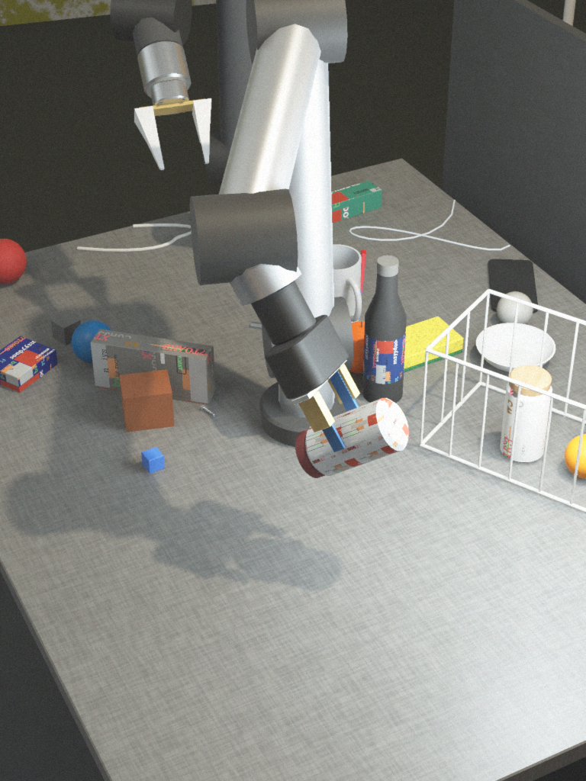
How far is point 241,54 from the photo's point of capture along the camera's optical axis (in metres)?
2.173

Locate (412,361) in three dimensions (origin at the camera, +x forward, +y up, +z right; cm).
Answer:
(213.4, 4.5, 18.2)

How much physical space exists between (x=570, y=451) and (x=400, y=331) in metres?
0.294

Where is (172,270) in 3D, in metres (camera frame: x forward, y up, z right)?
(2.382, 0.204, -0.205)

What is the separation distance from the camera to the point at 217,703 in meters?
1.617

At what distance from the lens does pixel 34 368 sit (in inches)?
83.22

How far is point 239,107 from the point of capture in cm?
222.3

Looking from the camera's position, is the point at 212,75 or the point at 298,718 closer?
the point at 298,718

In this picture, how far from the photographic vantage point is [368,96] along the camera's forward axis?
181.49 inches

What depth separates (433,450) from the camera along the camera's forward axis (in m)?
1.980

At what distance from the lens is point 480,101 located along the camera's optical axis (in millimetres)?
2599

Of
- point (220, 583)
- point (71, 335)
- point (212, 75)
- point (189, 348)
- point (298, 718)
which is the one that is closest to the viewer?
point (298, 718)

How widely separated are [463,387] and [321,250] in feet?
1.093

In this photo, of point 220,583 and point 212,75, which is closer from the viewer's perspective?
point 220,583

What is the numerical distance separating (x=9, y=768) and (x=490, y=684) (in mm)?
1110

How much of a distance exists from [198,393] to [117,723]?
1.990ft

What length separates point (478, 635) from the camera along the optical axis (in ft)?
5.578
